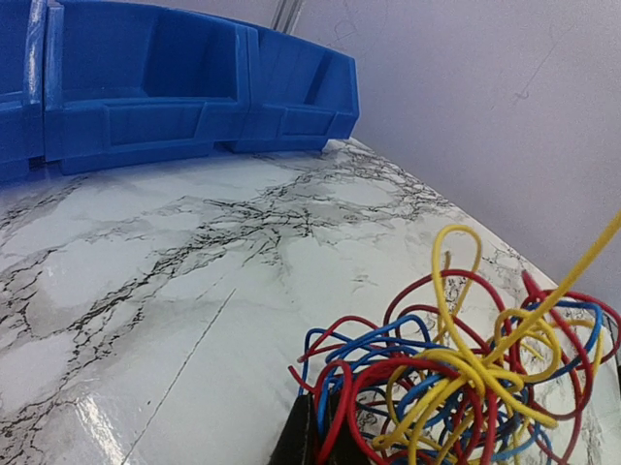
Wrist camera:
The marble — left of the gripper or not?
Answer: yes
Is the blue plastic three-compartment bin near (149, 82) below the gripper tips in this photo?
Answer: no
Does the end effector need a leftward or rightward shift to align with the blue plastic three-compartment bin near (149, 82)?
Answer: left
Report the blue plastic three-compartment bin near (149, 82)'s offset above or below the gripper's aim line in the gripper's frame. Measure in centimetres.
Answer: up 12.1 cm
